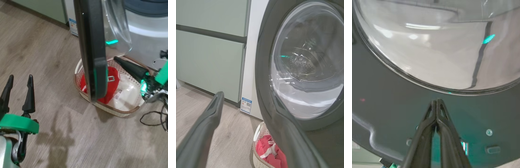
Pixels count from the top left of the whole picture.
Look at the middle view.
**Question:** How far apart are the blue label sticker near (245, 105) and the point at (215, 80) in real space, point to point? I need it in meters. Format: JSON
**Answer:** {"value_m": 0.256}

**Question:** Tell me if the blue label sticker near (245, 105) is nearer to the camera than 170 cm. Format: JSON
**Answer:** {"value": true}

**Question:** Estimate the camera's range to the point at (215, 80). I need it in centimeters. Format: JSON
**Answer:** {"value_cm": 73.0}

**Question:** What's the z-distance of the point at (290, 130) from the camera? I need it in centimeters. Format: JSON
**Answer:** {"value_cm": 7.3}

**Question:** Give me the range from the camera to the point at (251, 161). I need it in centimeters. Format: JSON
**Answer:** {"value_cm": 55.8}

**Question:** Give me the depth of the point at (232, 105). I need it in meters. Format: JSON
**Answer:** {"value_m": 0.863}

